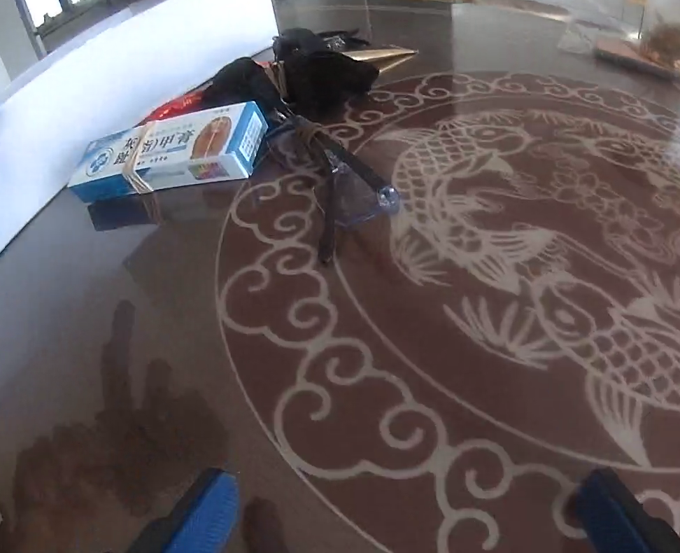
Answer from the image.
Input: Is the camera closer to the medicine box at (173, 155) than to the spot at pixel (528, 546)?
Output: nope
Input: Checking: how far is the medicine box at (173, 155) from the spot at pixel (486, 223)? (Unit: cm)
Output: 17.5 centimeters
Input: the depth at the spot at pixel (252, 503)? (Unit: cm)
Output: 11.7 centimeters
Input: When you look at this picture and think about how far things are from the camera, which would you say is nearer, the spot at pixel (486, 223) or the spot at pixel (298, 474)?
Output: the spot at pixel (298, 474)
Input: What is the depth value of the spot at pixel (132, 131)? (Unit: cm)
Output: 26.0 centimeters
